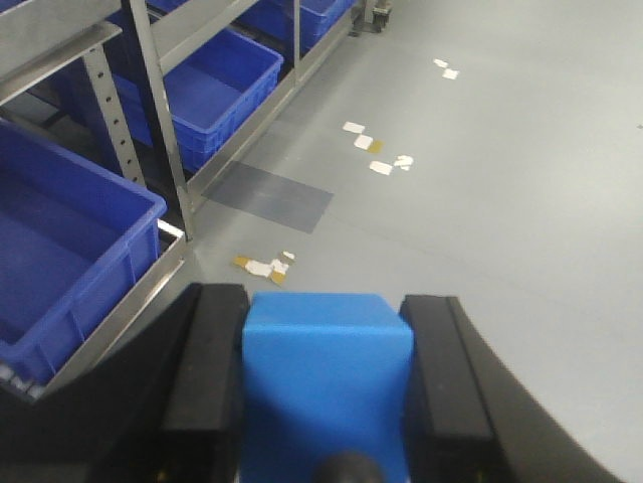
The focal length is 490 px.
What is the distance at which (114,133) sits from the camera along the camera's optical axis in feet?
3.104

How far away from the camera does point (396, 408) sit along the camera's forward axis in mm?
105

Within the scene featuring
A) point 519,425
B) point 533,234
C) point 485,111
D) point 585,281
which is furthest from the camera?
point 485,111

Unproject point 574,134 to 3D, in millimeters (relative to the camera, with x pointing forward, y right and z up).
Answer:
(1629, 856, 280)

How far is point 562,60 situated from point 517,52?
0.543 ft

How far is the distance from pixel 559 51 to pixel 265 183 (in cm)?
135.9

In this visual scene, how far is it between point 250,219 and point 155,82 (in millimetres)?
485

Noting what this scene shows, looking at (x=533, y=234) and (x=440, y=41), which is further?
(x=440, y=41)

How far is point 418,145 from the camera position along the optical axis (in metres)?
1.600

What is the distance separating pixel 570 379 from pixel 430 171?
2.256 ft

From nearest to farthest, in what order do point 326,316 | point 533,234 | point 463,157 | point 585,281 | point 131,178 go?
point 326,316 < point 131,178 < point 585,281 < point 533,234 < point 463,157

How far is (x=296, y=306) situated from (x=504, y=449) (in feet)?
0.178

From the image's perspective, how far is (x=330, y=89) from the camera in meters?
1.834

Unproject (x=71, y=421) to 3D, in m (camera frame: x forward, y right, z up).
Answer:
(0.069, -0.032, -0.027)

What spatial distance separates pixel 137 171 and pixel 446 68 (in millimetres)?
1330

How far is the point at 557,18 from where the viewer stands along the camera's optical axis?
2.213m

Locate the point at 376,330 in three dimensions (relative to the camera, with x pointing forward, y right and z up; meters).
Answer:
(0.101, 0.013, -0.022)

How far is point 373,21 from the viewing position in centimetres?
209.1

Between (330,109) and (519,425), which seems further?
(330,109)

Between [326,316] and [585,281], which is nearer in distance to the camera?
[326,316]

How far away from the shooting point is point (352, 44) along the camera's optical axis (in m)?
2.064

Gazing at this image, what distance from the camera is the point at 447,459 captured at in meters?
0.076

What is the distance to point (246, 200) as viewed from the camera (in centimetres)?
143.7
